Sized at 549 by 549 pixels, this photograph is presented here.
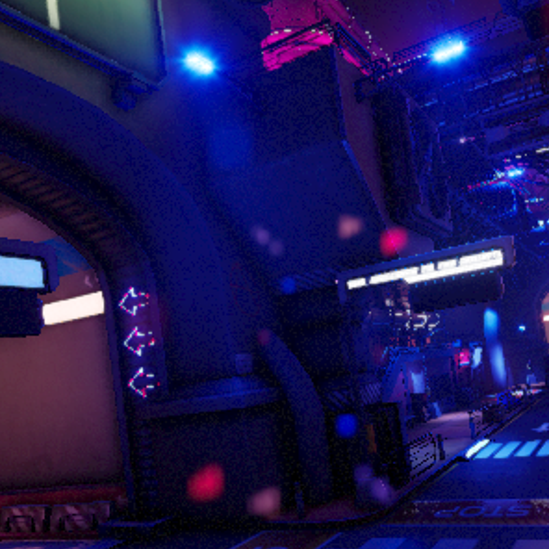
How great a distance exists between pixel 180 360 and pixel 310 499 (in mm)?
6329

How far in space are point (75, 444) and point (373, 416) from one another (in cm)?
1161

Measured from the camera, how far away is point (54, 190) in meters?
19.1

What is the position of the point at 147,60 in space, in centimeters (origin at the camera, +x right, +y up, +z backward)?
(-343, 576, -1751)

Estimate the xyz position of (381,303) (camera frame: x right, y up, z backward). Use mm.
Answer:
(9758, -2859, -53204)

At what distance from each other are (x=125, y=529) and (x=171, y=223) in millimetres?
9897

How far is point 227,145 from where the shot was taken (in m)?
19.3

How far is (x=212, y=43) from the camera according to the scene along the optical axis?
71.7ft

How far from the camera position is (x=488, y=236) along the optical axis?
38558 mm

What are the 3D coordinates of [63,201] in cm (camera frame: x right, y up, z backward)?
(-656, 215, -1961)

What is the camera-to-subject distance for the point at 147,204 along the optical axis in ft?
64.3

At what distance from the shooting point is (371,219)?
18.6 m

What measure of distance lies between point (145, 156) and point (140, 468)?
1054 cm

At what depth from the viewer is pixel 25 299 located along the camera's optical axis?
10630 mm

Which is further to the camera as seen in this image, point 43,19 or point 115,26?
point 115,26

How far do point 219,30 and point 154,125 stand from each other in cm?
625

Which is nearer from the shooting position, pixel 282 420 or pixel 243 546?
pixel 243 546

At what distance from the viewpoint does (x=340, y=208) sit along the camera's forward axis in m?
18.7

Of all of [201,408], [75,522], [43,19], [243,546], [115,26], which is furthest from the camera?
[75,522]

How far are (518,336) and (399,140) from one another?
50.2 metres

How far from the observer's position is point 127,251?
2102 centimetres

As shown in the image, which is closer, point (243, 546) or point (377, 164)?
point (243, 546)

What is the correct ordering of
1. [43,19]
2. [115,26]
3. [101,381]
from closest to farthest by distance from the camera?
[43,19] → [115,26] → [101,381]
